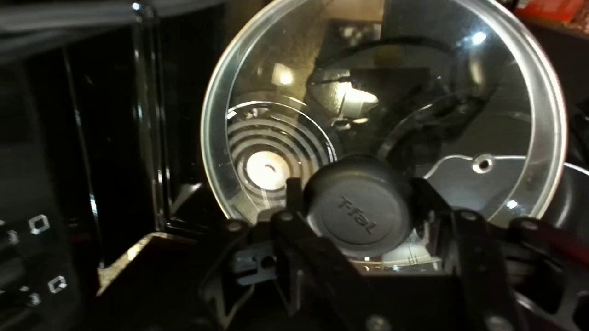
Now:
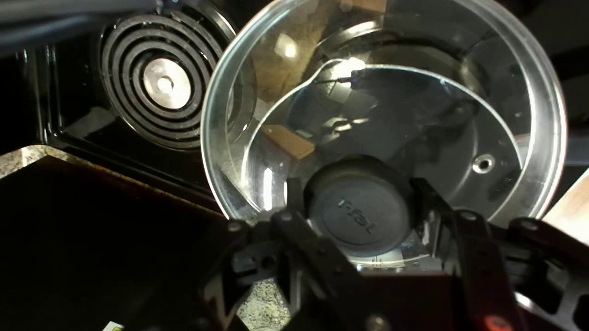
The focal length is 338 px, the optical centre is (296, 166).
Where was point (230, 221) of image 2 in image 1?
on the gripper
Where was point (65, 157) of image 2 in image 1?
[166, 235]
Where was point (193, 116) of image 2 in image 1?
hidden
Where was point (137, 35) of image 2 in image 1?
[240, 136]
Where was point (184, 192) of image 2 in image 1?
hidden
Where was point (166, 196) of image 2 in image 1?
hidden
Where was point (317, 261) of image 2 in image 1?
on the gripper
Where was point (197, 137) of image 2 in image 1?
hidden
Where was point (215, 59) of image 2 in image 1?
[311, 146]
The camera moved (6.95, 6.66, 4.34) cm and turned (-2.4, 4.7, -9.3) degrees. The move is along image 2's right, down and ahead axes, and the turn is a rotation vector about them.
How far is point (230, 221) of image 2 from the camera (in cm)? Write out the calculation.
Same point in image 1: it moves with the camera, so can't triangulate
Depth ≈ 11.6 cm
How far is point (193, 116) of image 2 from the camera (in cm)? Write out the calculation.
Same point in image 1: hidden, so can't triangulate
Depth ≈ 37.0 cm
